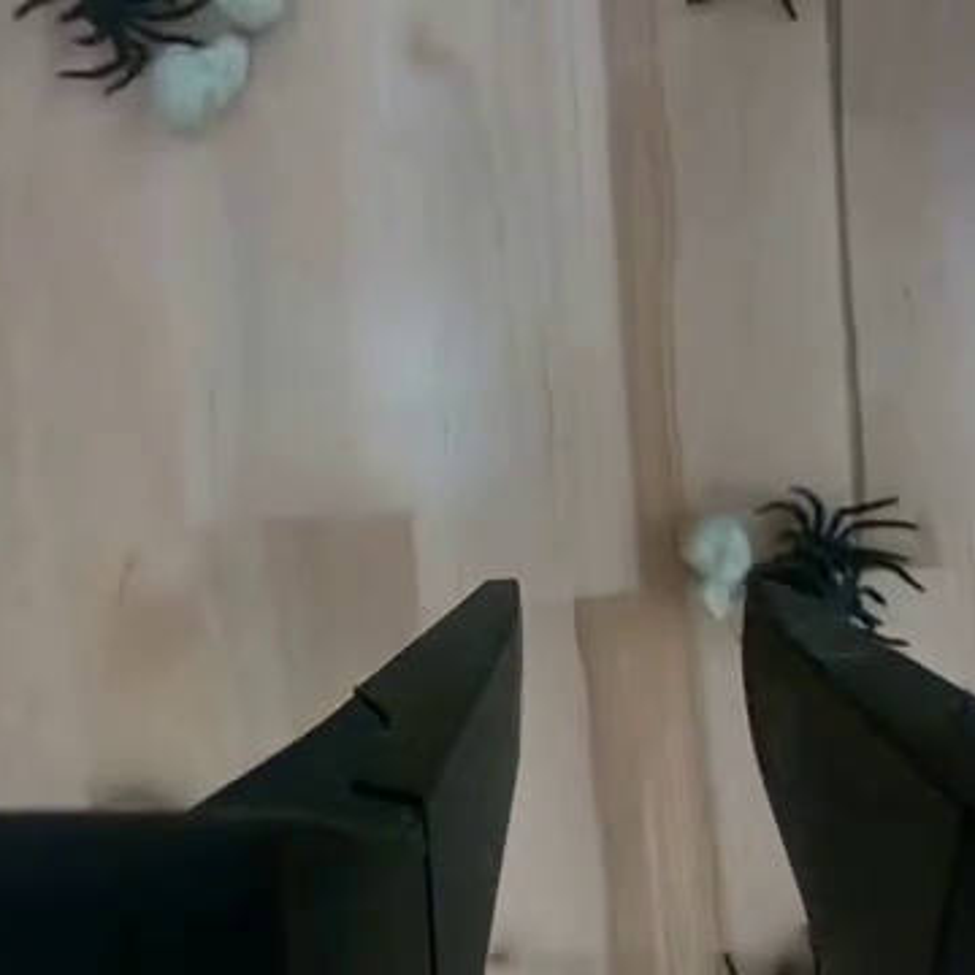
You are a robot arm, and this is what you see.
what's the side-to-side gap from the fingers to the black spider at (838, 553)
(in cm) A rough figure will do. Format: JSON Use signs: + is right.
=> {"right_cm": 4}
Ignoring left-right and up-down, how far ahead of the fingers along the gripper's axis is the black spider at (838, 553)? (in cm) A rough figure will do. Format: JSON
=> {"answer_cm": 6}
